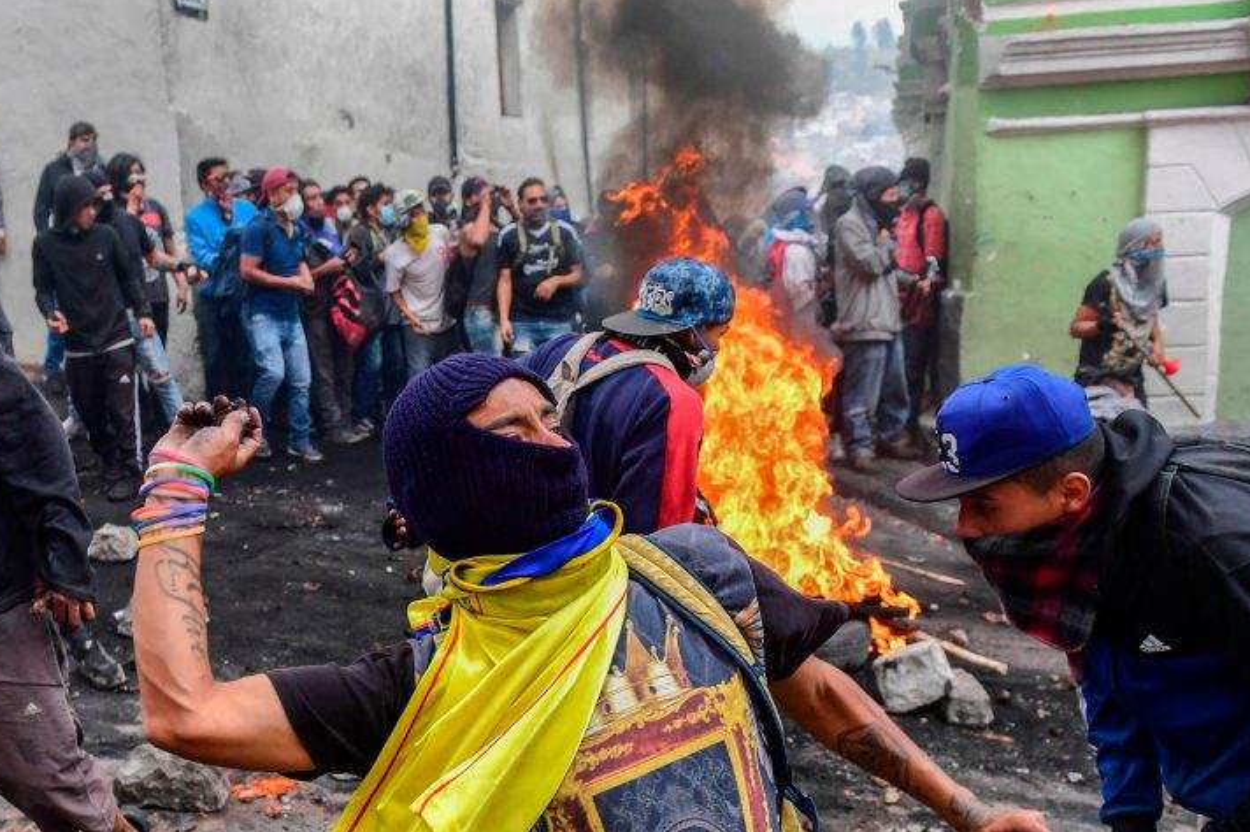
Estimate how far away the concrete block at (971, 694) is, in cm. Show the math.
Edges: (962, 668), (962, 727)
True size: about 26.8 cm
Size in the image = 727 - 668 = 59 px
Focal length: about 1420 px
Distance = focal length * true size / size in the image = 1420 * 26.8 / 59 = 645.0 cm
